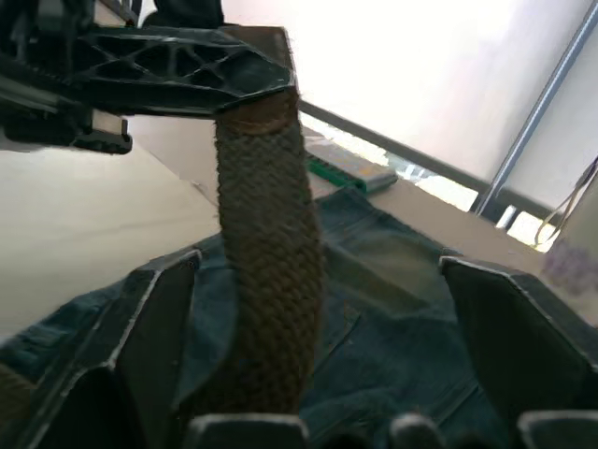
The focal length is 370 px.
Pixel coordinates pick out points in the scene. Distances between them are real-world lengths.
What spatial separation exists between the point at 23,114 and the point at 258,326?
0.098m

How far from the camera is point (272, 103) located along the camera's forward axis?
0.116m

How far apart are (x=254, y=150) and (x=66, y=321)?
0.206 meters

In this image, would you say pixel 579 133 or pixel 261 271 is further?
pixel 579 133

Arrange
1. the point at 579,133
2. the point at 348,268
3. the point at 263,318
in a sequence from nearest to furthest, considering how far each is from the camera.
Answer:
the point at 263,318
the point at 348,268
the point at 579,133

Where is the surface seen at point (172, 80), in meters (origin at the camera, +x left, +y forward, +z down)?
(0.040, 0.114, -0.045)

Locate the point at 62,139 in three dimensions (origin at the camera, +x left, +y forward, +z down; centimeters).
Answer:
(8.1, 12.3, -2.9)

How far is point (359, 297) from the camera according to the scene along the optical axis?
0.349 metres

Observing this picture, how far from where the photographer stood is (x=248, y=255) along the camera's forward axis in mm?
101

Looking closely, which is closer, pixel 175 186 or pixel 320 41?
pixel 175 186

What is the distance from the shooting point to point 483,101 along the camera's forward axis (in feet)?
2.464

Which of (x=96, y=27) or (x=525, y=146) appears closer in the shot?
(x=96, y=27)

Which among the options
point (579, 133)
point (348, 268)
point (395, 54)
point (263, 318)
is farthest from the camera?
point (395, 54)

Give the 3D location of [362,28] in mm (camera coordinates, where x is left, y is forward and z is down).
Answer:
(-148, 874, -473)

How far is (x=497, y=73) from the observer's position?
731 mm

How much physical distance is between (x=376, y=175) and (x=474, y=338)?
1.787 ft

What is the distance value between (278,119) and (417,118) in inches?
31.10

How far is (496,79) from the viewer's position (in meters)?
0.733

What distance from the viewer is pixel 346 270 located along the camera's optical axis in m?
0.387

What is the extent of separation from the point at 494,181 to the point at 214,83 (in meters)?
0.769

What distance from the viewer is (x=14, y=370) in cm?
20.5

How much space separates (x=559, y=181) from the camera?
68.8 centimetres

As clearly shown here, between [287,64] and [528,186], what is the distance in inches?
29.64
